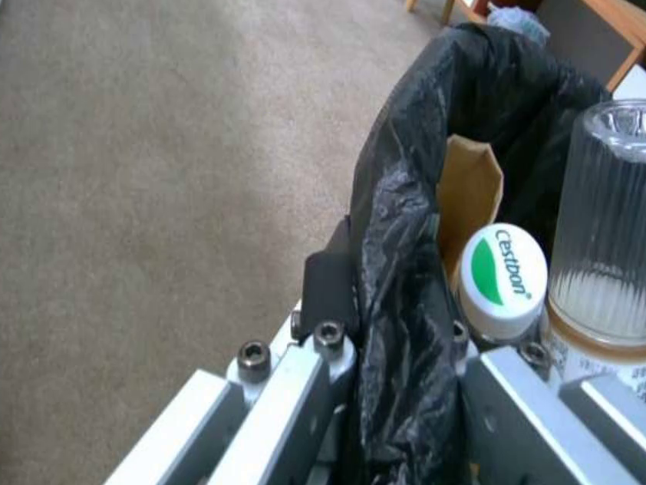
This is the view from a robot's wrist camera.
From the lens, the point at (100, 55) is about 71.3cm away.
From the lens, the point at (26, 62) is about 63.5cm away.
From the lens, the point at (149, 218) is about 57.1cm away.
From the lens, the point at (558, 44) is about 123.6cm away.
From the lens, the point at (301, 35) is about 105.7cm away.
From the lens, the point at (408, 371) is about 9.0cm away.
